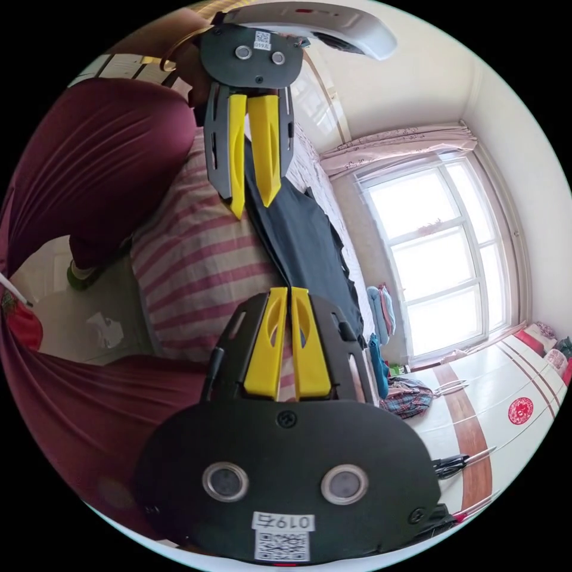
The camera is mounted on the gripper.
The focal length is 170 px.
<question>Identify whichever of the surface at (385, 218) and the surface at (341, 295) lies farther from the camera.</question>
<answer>the surface at (385, 218)</answer>
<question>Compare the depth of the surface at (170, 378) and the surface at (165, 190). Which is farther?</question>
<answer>the surface at (165, 190)</answer>
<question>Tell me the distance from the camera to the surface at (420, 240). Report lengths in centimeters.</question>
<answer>208.5 centimeters</answer>
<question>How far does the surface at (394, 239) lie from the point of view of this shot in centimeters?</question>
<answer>225.8 centimeters</answer>
